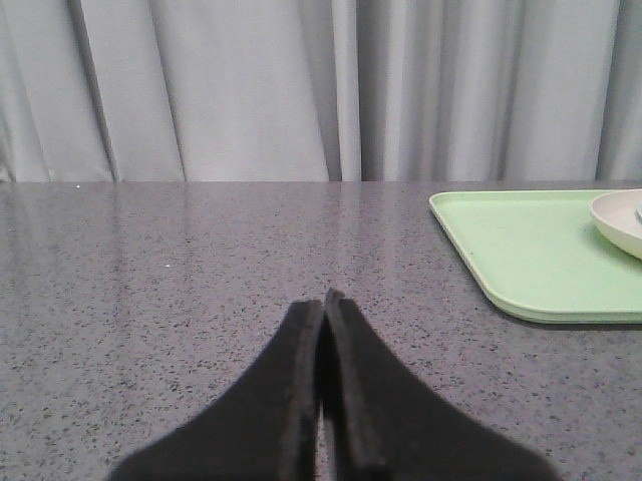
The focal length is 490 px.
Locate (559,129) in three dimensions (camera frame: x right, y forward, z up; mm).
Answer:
(307, 641, 115)

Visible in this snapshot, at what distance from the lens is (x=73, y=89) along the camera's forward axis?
626 millimetres

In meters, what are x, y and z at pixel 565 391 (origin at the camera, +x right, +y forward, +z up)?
(0.124, 0.252, -0.088)

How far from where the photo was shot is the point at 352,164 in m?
0.663

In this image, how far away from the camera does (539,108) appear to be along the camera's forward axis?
25.29 inches

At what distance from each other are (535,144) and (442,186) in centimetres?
14.3

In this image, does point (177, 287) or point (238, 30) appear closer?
point (177, 287)

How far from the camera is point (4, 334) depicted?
12.30 inches

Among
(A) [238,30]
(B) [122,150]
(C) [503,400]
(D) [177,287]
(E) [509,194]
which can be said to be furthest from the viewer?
(B) [122,150]

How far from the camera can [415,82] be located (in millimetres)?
643

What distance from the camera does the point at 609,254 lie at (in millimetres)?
410

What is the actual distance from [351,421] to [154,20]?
2.089ft

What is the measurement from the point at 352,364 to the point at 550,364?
22.9 cm

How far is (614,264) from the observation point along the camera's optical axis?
0.392 meters

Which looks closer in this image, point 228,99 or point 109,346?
point 109,346

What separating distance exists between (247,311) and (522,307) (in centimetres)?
17.8

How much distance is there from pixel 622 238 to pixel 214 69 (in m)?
0.484

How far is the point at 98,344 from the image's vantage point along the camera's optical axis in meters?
0.300

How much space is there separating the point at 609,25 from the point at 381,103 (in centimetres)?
28.1

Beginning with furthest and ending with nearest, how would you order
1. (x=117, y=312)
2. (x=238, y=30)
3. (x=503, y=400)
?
(x=238, y=30), (x=117, y=312), (x=503, y=400)

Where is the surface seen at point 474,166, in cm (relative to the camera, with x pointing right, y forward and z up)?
(20.4, 65.6, 6.8)

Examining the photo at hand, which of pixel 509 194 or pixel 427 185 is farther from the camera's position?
pixel 427 185

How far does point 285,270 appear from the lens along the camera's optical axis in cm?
39.6
